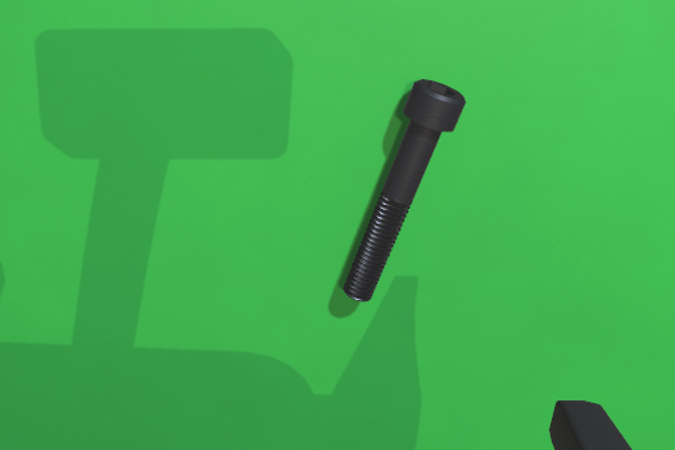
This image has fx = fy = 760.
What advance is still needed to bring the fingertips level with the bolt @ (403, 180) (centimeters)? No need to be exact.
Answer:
around 8 centimeters
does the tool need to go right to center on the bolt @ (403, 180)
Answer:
yes
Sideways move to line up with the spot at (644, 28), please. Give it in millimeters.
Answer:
right: 88 millimeters
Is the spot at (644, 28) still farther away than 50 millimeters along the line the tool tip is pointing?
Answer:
yes
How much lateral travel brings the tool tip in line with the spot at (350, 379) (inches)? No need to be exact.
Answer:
right: 1 inch
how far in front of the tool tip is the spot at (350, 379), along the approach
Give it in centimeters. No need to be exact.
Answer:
around 9 centimeters
